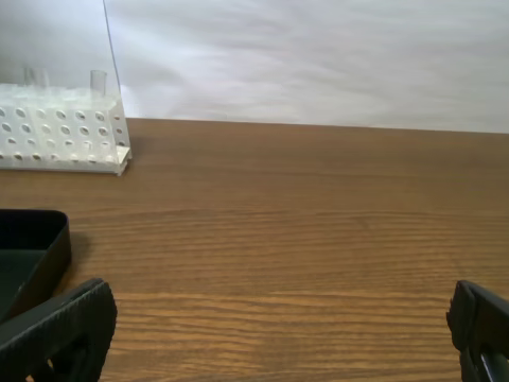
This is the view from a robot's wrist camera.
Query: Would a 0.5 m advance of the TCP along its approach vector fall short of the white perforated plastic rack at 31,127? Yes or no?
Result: no
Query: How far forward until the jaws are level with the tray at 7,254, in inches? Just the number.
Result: 5.8
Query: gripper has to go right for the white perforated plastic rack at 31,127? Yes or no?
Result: no
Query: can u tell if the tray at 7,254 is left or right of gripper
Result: left
